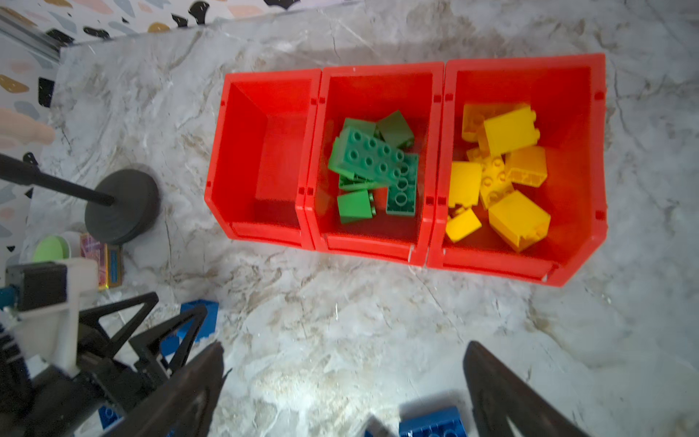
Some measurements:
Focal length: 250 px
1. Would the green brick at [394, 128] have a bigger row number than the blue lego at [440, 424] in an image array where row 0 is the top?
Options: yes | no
no
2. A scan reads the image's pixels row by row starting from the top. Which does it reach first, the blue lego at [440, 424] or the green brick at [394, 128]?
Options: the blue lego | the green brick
the green brick
